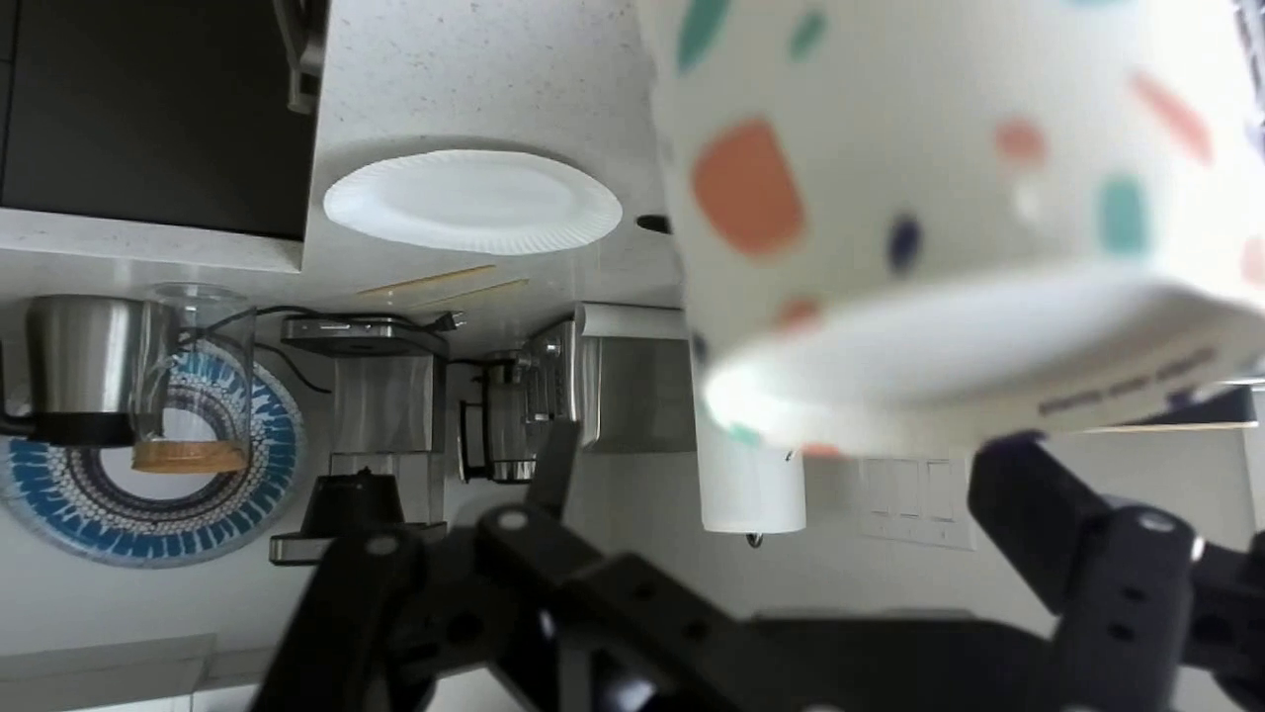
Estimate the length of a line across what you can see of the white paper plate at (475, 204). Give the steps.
Physical span: about 21.8 cm
Edges: (325, 193), (622, 210)
Span in pixels = sqrt((622 - 325)^2 + (210 - 193)^2) = 297 px
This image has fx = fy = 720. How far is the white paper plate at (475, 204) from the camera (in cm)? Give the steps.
Depth = focal length * physical span / span in pixels = 720 * 21.8 / 297 = 52.8 cm
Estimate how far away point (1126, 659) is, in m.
0.08
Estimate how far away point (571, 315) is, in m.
1.04
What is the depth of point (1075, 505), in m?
0.12
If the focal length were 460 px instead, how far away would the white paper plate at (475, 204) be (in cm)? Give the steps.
Depth = focal length * physical span / span in pixels = 460 * 21.8 / 297 = 33.8 cm
